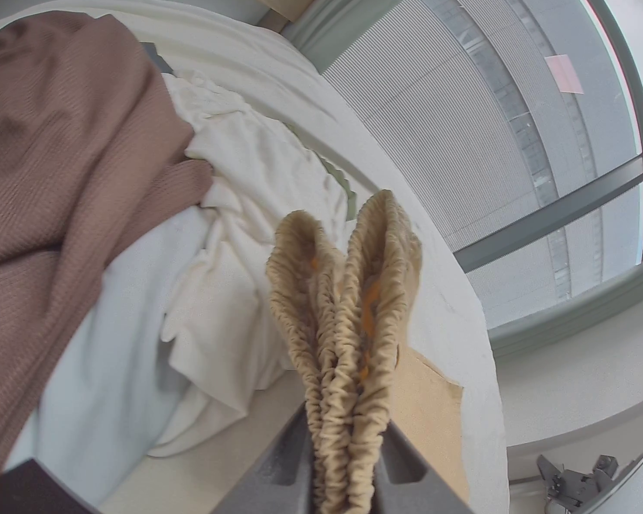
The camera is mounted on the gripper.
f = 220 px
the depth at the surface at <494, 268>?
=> 1.225 metres
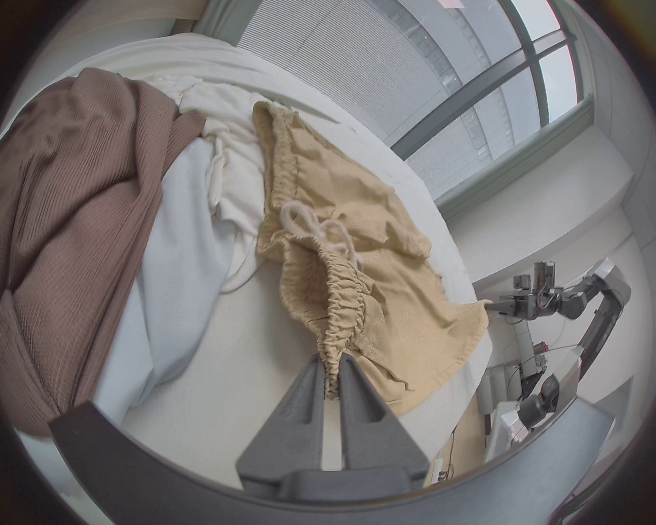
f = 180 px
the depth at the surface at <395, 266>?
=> 0.263 metres
